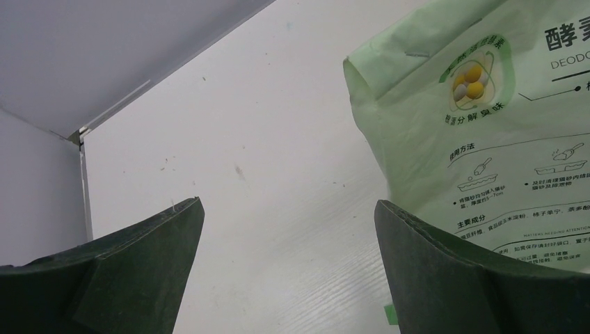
[request] State whether the fingertips appear to the right or left of the scoop at 562,156 in the image. Format: JSON
[reply] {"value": "left"}
[request] Where is the scoop at 562,156 relative to the green bag at 467,80 in the image, left or right? Format: JSON
[reply] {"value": "right"}
[request] Tell me whether the green bag at 467,80 needs to go down or up in the image to reach the scoop at 562,156. Format: JSON
[reply] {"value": "down"}
[request] Is it true that advancing the gripper 10 centimeters would make its fingertips undershoot the green bag at 467,80? Format: JSON
[reply] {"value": false}
